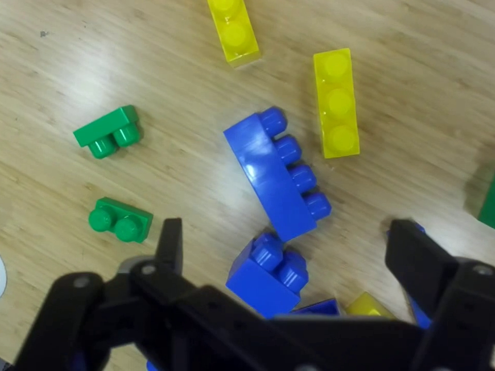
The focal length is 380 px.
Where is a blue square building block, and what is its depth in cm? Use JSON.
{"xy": [268, 274], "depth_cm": 34.8}
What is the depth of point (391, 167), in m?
0.38
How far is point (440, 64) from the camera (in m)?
0.35
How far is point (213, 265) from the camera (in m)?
0.43
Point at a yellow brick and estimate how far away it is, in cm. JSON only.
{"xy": [236, 22], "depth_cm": 33.8}
